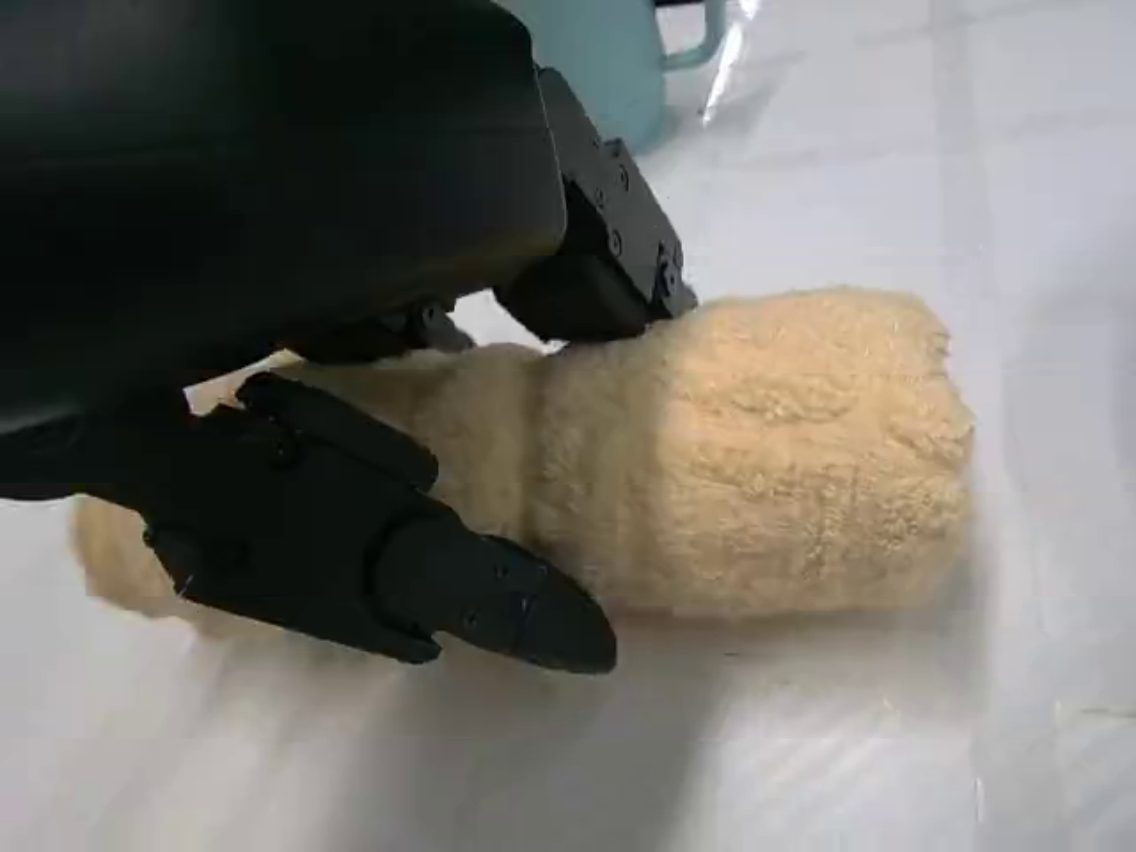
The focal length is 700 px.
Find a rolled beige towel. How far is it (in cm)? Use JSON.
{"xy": [748, 455], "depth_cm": 11.9}
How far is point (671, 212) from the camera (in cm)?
26.5
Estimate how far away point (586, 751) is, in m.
0.139
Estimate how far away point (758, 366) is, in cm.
12.2
